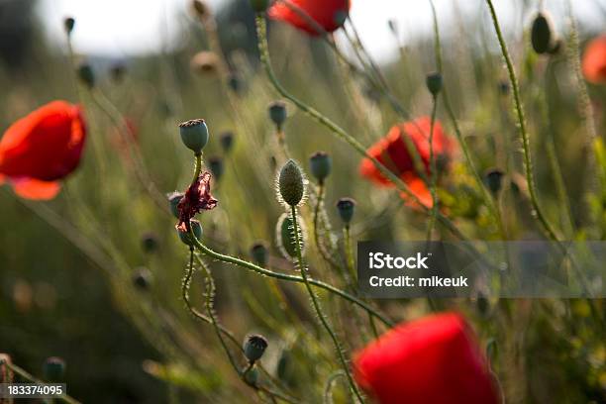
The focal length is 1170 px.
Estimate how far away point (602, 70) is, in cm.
75.8
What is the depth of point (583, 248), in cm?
58.1
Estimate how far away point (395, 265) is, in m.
0.57
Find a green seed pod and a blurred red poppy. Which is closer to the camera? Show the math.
Green seed pod: at (291, 183), depth ≈ 46.1 cm
Blurred red poppy: at (404, 159), depth ≈ 63.0 cm
Depths: 46.1 < 63.0
Answer: green seed pod
